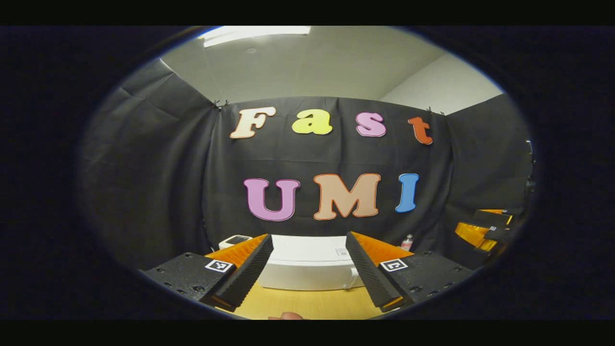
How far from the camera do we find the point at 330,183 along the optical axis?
2.424ft

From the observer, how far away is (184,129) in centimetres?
60.0

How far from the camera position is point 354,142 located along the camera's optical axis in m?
0.752

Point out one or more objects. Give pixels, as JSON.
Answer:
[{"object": "light", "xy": [254, 33]}]

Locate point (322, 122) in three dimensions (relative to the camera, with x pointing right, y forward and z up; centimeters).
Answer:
(7.9, 76.5, 33.7)

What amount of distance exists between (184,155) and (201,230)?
51.4cm

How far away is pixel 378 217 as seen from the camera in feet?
2.341

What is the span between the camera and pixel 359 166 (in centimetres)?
74.3

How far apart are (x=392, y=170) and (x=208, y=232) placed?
1.143m

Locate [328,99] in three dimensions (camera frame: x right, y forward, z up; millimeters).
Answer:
(122, 791, 528)

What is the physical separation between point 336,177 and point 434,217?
651 millimetres

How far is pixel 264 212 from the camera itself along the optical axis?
740mm

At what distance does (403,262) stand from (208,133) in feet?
3.449

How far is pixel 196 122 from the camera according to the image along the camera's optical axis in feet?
2.227

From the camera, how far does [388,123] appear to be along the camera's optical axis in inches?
30.54
